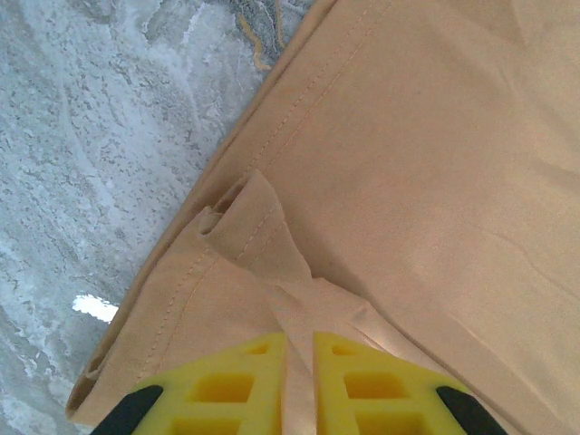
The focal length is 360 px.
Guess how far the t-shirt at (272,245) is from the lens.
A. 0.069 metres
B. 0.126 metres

B

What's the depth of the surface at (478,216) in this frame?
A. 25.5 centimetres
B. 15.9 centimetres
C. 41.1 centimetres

B

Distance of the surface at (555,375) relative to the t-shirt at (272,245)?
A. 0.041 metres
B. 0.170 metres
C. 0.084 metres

B

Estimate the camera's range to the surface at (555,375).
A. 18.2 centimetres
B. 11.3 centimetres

A

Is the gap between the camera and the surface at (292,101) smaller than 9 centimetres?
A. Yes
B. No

B

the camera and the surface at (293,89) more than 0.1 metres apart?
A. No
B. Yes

B

